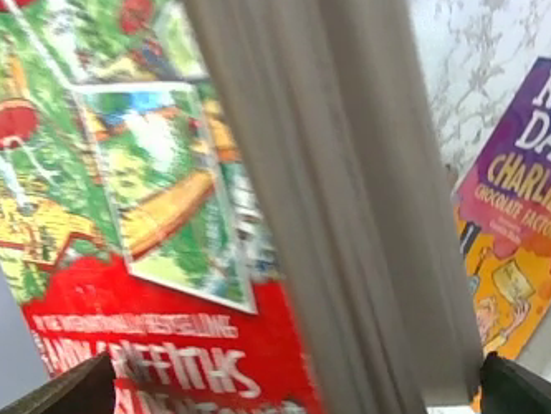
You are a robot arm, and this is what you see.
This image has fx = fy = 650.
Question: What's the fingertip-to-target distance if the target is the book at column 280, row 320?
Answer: roughly 4.6 cm

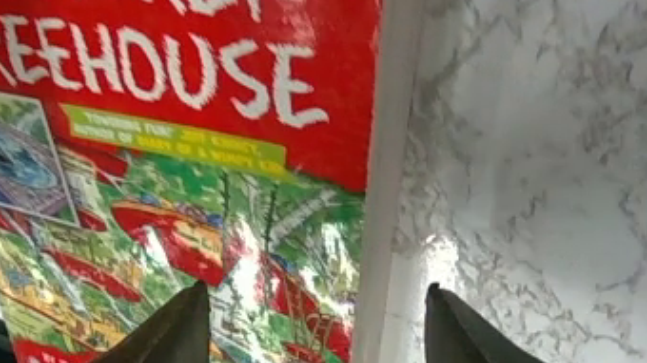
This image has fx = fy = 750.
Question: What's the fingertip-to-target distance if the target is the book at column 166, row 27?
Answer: roughly 6.2 cm

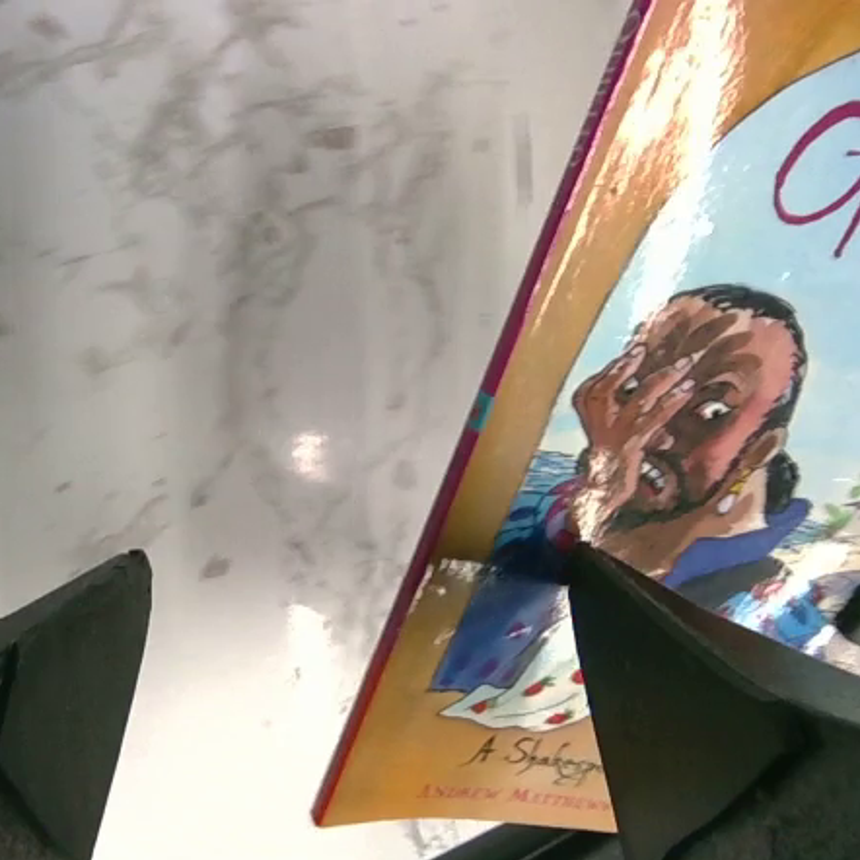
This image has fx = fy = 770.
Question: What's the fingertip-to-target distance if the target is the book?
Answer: roughly 7.6 cm

